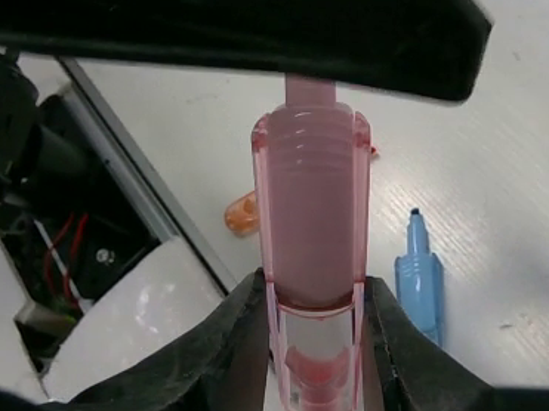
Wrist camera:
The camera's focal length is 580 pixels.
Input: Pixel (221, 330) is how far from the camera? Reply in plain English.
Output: 10.4 cm, roughly.
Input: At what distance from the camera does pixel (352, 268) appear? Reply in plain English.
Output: Its depth is about 13.6 cm.
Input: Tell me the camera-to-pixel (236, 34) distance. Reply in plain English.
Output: I'd say 9.1 cm.
